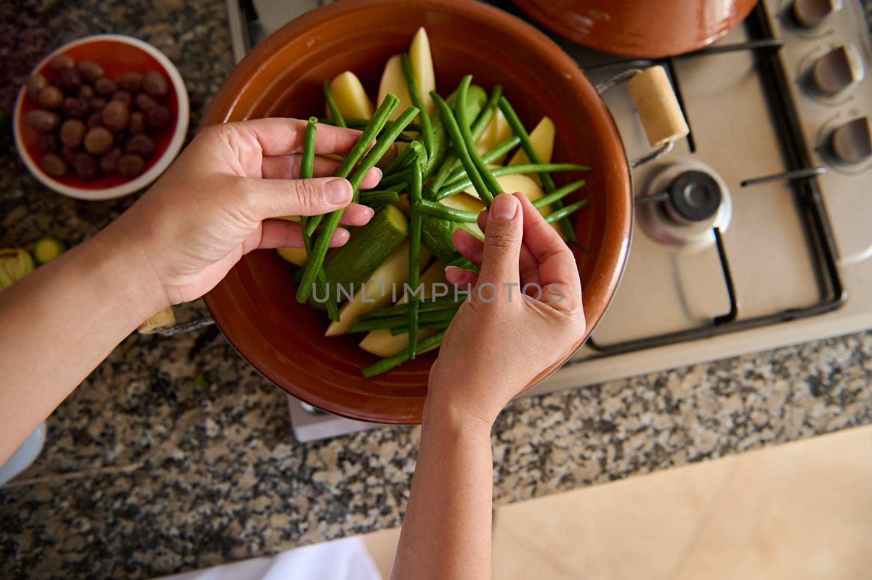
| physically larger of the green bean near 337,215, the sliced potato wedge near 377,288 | the green bean |
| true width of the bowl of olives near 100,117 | 13.6 centimeters |
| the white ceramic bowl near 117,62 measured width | 12.9 centimeters |
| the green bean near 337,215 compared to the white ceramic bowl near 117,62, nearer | the green bean |
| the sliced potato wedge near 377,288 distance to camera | 48.8 centimeters |
